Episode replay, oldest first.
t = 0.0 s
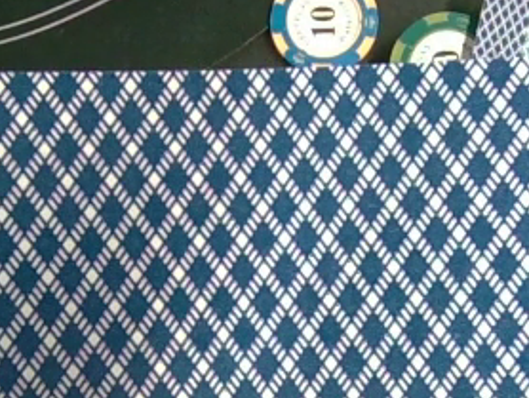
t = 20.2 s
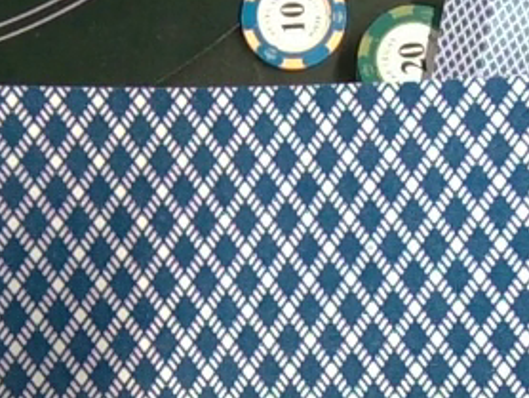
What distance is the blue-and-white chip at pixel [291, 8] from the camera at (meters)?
0.291m.
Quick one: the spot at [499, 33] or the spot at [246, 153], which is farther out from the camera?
The spot at [499, 33].
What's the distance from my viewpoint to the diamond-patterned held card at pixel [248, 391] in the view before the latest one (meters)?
0.069m.
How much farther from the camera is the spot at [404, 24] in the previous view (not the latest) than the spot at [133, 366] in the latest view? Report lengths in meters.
0.213m.
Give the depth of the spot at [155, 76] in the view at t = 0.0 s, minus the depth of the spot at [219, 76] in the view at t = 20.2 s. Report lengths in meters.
-0.222m.
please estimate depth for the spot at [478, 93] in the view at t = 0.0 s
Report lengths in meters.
0.073m.
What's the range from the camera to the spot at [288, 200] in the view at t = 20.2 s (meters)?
0.075m.
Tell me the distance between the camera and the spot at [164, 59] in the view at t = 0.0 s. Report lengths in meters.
0.290m.
